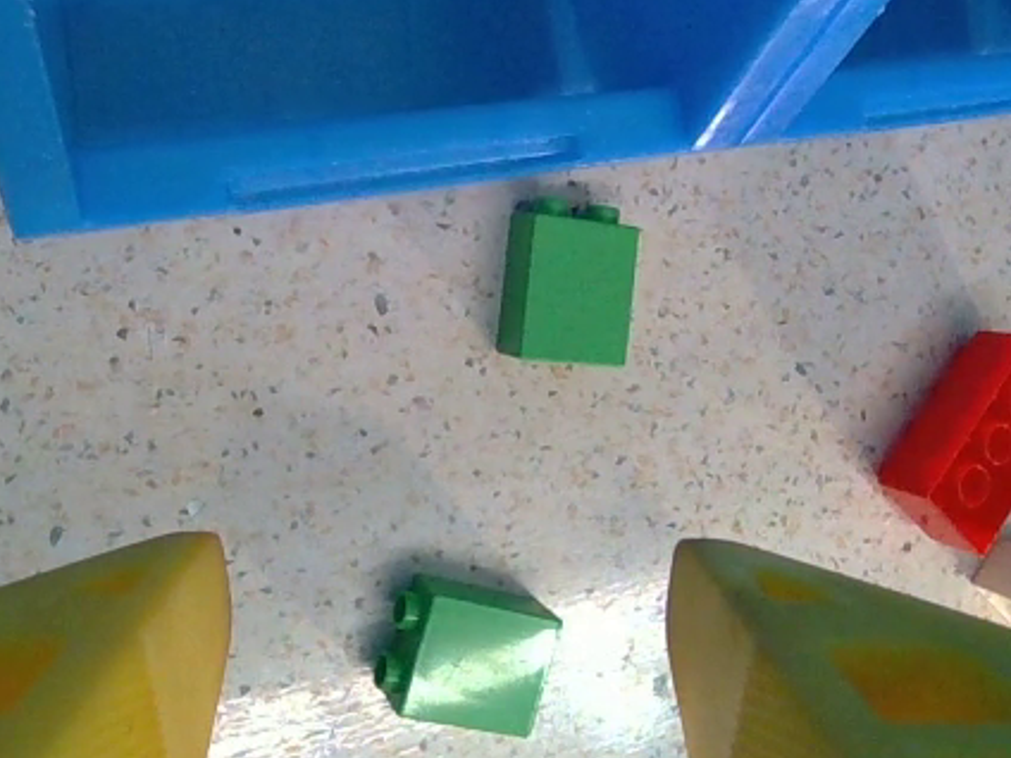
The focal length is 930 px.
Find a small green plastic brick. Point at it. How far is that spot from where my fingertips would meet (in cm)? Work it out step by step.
Where the fingertips would meet: pixel (446, 587), depth ≈ 9.3 cm
Small green plastic brick: pixel (475, 654), depth ≈ 23.5 cm
Ahead = object depth - fingertip depth = 23.5 - 9.3 = 14.2 cm
Right of the fingertips ≈ 0.9 cm
Down from the fingertips ≈ 7.0 cm
Distance = √(ahead² + right² + down²) = √(14.2² + 0.9² + 7.0²) = 15.9 cm
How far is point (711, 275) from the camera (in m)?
0.276
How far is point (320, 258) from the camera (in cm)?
23.7
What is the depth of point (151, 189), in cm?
17.2
